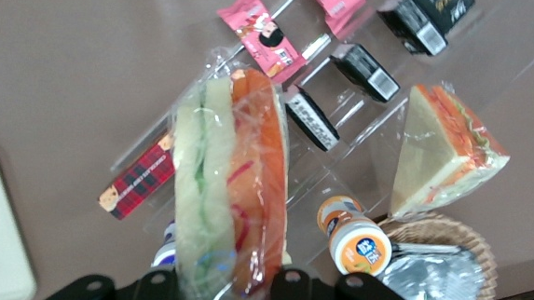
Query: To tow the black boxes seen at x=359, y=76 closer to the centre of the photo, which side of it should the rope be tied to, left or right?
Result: left
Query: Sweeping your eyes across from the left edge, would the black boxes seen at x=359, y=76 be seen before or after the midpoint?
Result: after
